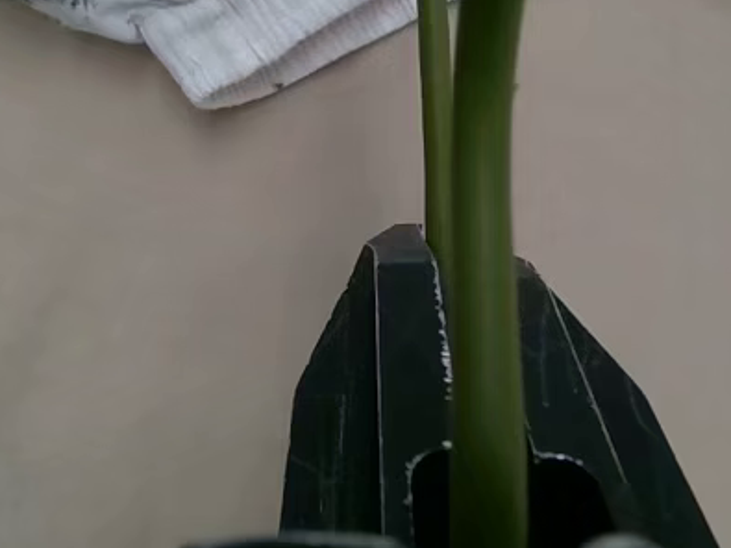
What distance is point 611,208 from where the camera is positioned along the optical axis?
230 mm

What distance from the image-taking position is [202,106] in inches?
7.27

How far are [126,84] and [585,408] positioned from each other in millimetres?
159

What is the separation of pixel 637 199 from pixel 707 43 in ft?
0.210

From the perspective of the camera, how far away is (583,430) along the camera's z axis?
2.52 inches

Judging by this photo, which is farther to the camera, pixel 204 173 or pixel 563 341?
pixel 204 173

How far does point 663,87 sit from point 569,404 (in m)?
0.204

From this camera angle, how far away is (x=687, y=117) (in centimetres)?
24.0

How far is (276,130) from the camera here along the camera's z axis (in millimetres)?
198

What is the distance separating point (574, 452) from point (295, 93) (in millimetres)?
157

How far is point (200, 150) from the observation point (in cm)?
19.3

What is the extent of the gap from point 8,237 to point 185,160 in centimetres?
4.7

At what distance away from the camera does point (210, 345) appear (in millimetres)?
193

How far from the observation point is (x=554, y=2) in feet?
0.748

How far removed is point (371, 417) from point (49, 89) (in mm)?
154

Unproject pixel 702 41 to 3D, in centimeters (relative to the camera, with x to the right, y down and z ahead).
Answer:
(11.6, -8.0, 24.4)

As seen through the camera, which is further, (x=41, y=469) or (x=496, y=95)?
(x=41, y=469)

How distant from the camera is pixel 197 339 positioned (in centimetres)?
19.2

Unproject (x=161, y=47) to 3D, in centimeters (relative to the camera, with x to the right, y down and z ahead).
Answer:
(-5.0, -5.6, 17.7)

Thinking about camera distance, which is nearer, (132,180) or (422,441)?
(422,441)

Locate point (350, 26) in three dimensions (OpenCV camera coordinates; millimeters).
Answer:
(-4, -69, 201)
